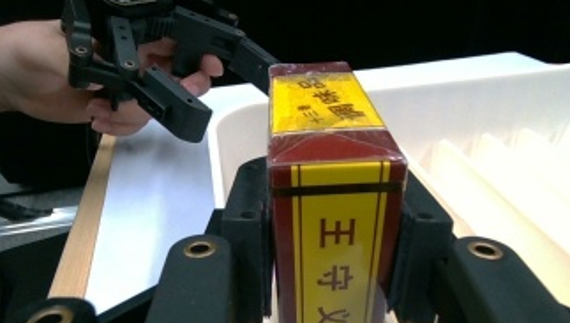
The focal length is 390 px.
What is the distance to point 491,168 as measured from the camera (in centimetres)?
19.7

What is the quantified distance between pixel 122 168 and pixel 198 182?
6.9 centimetres

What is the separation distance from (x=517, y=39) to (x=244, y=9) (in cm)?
84.7

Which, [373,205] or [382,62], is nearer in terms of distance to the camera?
[373,205]

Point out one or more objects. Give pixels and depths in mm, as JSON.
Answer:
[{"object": "red-and-yellow box", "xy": [336, 230], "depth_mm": 75}]

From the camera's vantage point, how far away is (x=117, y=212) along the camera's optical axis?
0.836 ft

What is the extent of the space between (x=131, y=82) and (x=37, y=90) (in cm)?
11.3

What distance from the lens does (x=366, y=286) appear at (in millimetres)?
81

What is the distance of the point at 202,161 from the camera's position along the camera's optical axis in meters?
0.30

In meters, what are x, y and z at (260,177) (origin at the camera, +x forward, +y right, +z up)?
(0.098, -0.006, -0.004)

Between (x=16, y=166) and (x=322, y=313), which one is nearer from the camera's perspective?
(x=322, y=313)

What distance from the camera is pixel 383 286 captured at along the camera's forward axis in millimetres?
82

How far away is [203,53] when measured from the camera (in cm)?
27.1

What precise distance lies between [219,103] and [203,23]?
0.521ft

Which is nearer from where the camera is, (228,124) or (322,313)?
(322,313)

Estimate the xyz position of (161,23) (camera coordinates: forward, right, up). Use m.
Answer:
(0.247, -0.078, 0.087)

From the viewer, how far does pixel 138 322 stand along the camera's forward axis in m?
0.07

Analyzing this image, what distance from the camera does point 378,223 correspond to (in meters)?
0.07
